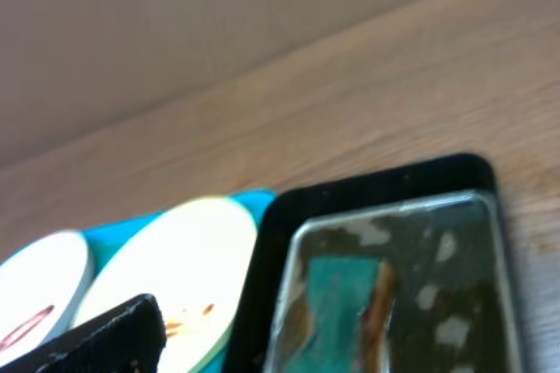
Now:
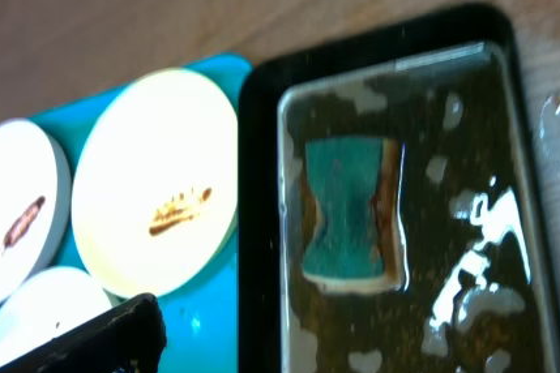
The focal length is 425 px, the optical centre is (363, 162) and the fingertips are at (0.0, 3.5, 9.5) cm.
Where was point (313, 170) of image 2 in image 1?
[313, 282]
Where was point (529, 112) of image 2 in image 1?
[513, 251]
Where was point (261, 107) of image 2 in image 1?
[279, 231]
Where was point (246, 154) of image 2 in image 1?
[255, 266]
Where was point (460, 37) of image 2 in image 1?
[455, 185]
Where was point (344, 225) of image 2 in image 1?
[332, 336]
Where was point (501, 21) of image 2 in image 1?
[487, 170]
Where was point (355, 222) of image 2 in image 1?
[343, 334]
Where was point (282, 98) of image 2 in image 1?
[299, 228]
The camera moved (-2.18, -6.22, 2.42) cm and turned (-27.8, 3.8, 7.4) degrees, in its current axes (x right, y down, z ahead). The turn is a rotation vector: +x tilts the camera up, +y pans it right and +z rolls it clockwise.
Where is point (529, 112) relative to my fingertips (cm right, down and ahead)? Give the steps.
Same point in image 1: (513, 251)
Lens distortion: small
Corrected for the turn = (513, 251) rotated by (27.8, -3.8, -7.4) degrees = (482, 22)
Parallax in y = 22 - 112 = -90 px
Pixels from centre = 22 - 162 = -140 px
Depth = (focal length * move down - pixels from centre * move ahead) / parallax = (425 * (-6.22) - (-140) * 2.42) / (-90) = (-2643.5 - (-338.8)) / (-90) = -2304.7 / (-90) = 25.6 cm
Right of the camera = (x - centre x) * depth / focal length = (529 - 363) * 25.6 / 425 = 10.0 cm
Down from the camera = (y - centre y) * depth / focal length = (112 - 162) * 25.6 / 425 = -3.0 cm
From the fingertips = (right, down, depth) - fingertips = (10.0, -3.0, 25.6) - (0.0, 3.5, 9.5) = (10.0, -6.5, 16.1) cm
Between the fingers? no
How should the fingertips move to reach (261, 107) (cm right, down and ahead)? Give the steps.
Same point in image 1: (279, 231)
Lens distortion: small
Corrected for the turn = (279, 231) rotated by (27.8, -3.8, -7.4) degrees = (241, 32)
Parallax in y = 32 - 107 = -75 px
Pixels from centre = 32 - 162 = -130 px
Depth = (focal length * move down - pixels from centre * move ahead) / parallax = (425 * (-6.22) - (-130) * 2.42) / (-75) = (-2643.5 - (-314.6)) / (-75) = -2328.9 / (-75) = 31.1 cm
Right of the camera = (x - centre x) * depth / focal length = (261 - 363) * 31.1 / 425 = -7.5 cm
Down from the camera = (y - centre y) * depth / focal length = (107 - 162) * 31.1 / 425 = -4.0 cm
From the fingertips = (right, down, depth) - fingertips = (-7.5, -4.0, 31.1) - (0.0, 3.5, 9.5) = (-7.5, -7.5, 21.6) cm
Between the fingers? no
